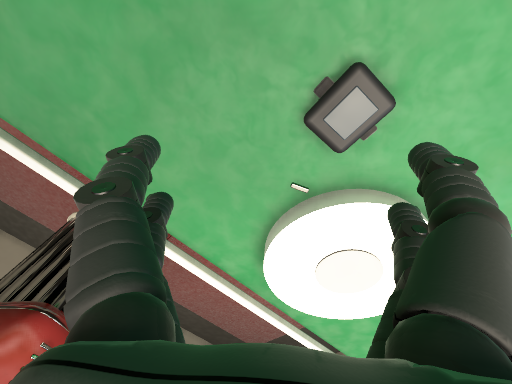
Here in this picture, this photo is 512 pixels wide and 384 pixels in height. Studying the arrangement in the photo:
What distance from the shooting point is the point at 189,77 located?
282 millimetres

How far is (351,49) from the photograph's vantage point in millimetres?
252

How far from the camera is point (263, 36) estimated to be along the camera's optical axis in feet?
0.829

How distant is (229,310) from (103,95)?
6.172 feet

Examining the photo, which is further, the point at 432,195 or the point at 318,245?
the point at 318,245

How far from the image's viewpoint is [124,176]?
0.285ft

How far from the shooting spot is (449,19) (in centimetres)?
23.1

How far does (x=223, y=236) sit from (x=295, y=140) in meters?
0.213

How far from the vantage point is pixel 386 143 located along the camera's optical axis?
303 millimetres

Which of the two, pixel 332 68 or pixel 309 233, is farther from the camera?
pixel 309 233

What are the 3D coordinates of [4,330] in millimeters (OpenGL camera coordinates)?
(-406, -223, -379)

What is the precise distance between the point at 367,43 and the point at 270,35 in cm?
10.3

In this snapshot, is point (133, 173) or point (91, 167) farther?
point (91, 167)

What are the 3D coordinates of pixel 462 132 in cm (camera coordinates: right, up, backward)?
(25.2, 7.3, -28.7)

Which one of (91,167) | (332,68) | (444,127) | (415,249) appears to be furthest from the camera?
(91,167)

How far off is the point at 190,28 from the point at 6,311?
0.551 meters

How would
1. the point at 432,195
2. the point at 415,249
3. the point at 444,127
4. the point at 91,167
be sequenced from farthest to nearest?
the point at 91,167, the point at 444,127, the point at 415,249, the point at 432,195

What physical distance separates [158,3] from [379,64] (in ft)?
0.801

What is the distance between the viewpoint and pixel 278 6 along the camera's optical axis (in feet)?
0.781

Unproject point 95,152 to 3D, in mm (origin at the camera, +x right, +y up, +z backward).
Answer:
(-239, 59, -349)

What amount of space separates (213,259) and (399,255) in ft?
1.278

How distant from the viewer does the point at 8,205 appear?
146.4cm

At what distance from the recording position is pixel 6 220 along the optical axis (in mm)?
1539
